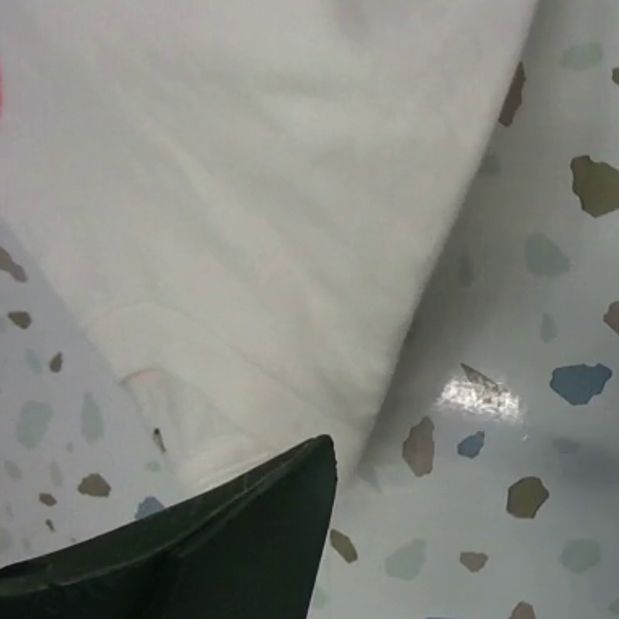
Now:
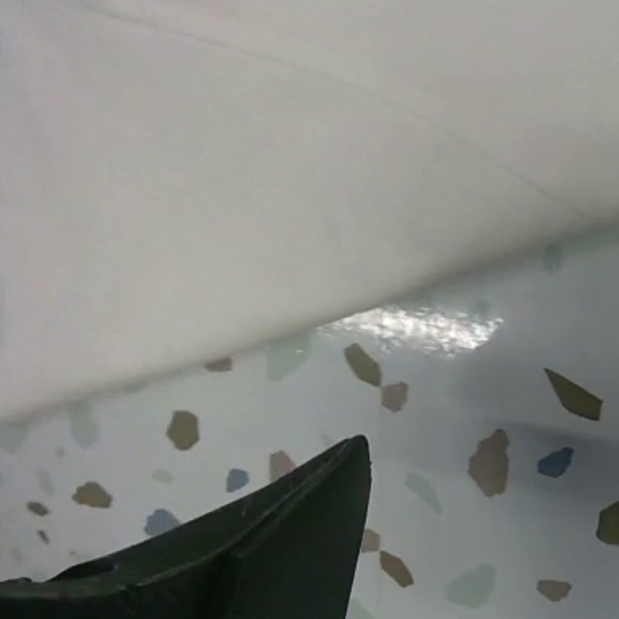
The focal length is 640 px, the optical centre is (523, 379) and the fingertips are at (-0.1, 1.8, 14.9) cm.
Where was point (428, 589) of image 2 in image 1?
[370, 563]
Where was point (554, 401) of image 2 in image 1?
[469, 391]
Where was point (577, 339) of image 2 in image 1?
[487, 338]
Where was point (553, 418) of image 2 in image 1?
[469, 406]
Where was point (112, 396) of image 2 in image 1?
[116, 395]
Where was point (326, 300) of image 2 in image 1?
[289, 308]
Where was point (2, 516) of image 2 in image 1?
[16, 506]
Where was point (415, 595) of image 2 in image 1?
[359, 570]
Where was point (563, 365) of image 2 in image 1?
[475, 360]
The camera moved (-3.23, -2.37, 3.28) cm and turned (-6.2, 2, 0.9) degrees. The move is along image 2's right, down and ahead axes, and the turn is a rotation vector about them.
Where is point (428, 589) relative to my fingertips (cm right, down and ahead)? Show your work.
In image 1: (370, 563)
Lens distortion: small
Without the rotation = (370, 563) rotated by (6.2, -2, -0.9) degrees = (353, 494)
Shift in y = 494 - 589 = -95 px
Pixels from centre = 494 - 379 = 115 px
Depth = (focal length × move down - pixels from centre × move ahead) / shift = (640 × (-2.37) - 115 × 3.28) / (-95) = (-1516.8 - 377.2) / (-95) = -1894 / (-95) = 19.9 cm
Right of the camera = (x - centre x) × depth / focal length = (428 - 523) × 19.9 / 640 = -3.0 cm
Down from the camera = (y - centre y) × depth / focal length = (589 - 379) × 19.9 / 640 = 6.5 cm
Offset = (right, down, depth) - fingertips = (-3.0, 6.5, 19.9) - (-0.1, 1.8, 14.9) = (-2.9, 4.7, 5.0) cm
Between the fingers? no
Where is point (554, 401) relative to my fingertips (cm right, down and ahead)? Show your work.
In image 1: (469, 391)
Lens distortion: small
Without the rotation = (469, 391) rotated by (6.2, -2, -0.9) degrees = (446, 323)
Shift in x = 446 - 554 = -108 px
Pixels from centre = 446 - 523 = -77 px
Depth = (focal length × move right - pixels from centre × move ahead) / shift = (640 × (-3.23) - (-77) × 3.28) / (-108) = (-2067.2 - (-252.56)) / (-108) = -1814.64 / (-108) = 16.8 cm
Right of the camera = (x - centre x) × depth / focal length = (554 - 523) × 16.8 / 640 = 0.8 cm
Down from the camera = (y - centre y) × depth / focal length = (401 - 379) × 16.8 / 640 = 0.6 cm
Offset = (right, down, depth) - fingertips = (0.8, 0.6, 16.8) - (-0.1, 1.8, 14.9) = (0.9, -1.2, 1.9) cm
Between the fingers? no
